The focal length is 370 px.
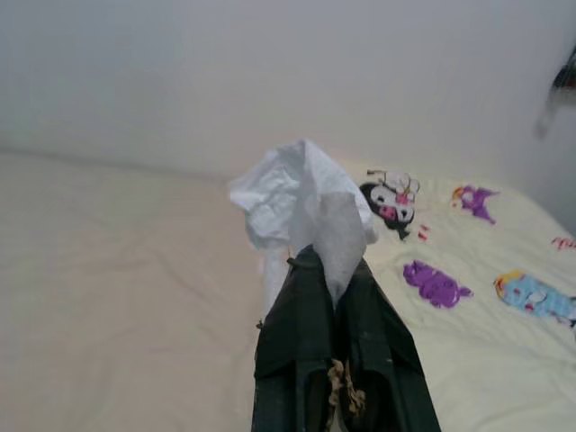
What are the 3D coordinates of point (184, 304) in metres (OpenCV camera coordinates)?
(-0.177, 0.156, 0.617)

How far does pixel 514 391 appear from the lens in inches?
17.17

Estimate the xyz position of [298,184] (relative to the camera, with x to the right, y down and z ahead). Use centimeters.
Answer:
(0.4, -1.1, 14.1)

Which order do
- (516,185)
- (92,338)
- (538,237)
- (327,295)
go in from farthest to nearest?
(516,185) > (538,237) > (92,338) > (327,295)

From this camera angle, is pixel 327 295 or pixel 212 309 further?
pixel 212 309

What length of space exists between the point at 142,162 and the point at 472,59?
88.9 centimetres

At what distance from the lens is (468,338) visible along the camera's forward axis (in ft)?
1.644

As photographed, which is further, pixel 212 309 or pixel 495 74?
pixel 495 74

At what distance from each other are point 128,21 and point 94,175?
15.41 inches

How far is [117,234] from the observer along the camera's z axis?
0.778 m

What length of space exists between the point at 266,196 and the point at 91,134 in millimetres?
1009

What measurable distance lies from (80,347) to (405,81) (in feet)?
2.815

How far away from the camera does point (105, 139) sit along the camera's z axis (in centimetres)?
99.4

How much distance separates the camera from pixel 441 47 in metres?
0.851

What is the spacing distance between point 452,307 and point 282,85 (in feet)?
2.047

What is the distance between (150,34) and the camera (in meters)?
0.852

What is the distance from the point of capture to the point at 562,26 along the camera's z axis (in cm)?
83.4

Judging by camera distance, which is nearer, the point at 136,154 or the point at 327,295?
the point at 327,295

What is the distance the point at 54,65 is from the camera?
2.945 feet

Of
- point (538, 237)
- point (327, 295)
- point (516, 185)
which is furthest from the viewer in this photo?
point (516, 185)

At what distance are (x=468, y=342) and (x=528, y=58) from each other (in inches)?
28.83

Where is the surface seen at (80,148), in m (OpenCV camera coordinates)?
(-0.580, -0.181, 1.011)

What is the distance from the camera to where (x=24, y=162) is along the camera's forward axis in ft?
3.229
